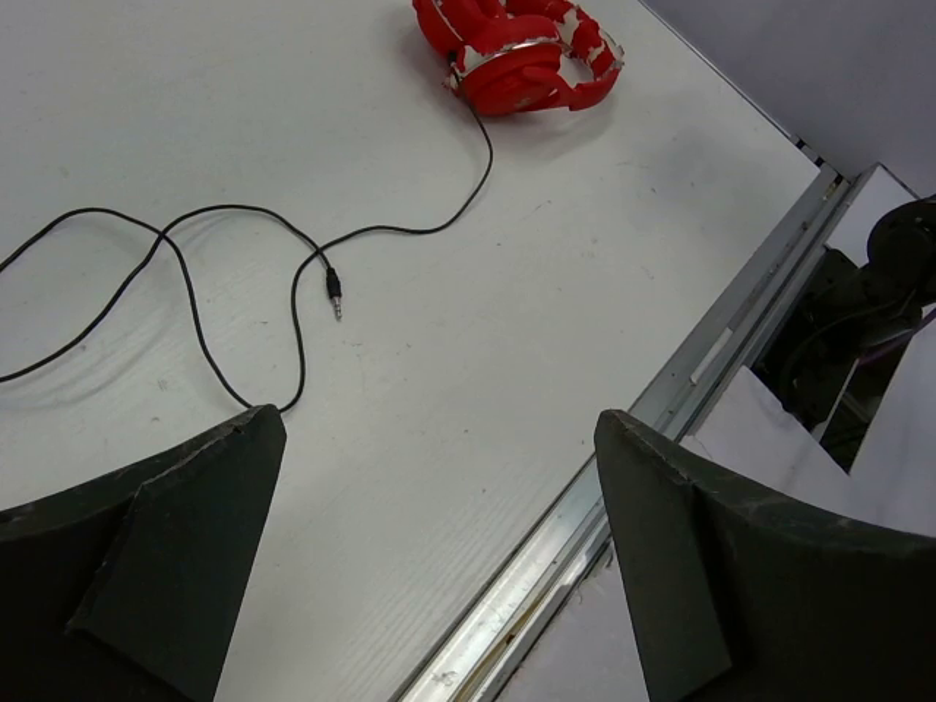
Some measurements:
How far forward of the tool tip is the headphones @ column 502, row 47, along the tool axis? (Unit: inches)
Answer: approximately 14.1 in
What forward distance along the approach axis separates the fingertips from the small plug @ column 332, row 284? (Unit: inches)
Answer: approximately 7.2 in
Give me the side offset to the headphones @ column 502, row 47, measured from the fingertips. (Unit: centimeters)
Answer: 3.6 cm right
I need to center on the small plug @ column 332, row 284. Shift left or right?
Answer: left
